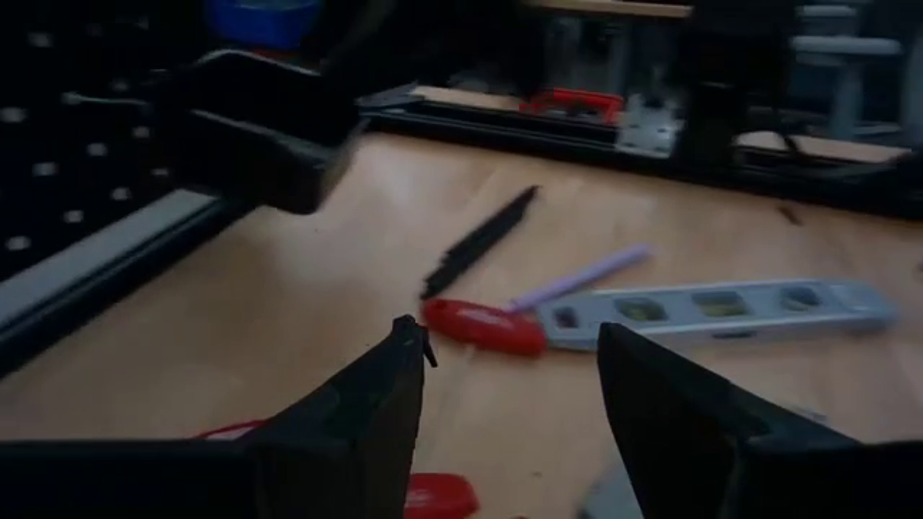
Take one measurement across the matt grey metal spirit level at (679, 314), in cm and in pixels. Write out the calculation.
True size ~ 22.3 cm
Endpoints: (541, 323), (887, 303)
Size in pixels = sqrt((887 - 541)**2 + (323 - 303)**2) = 347 px
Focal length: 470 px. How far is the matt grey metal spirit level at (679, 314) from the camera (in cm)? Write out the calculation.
Depth = focal length * true size / size in pixels = 470 * 22.3 / 347 = 30.2 cm
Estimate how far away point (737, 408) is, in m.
0.065
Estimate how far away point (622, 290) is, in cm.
30.2
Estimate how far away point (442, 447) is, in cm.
23.0
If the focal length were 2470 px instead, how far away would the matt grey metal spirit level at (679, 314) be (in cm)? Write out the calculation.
Depth = focal length * true size / size in pixels = 2470 * 22.3 / 347 = 158.7 cm
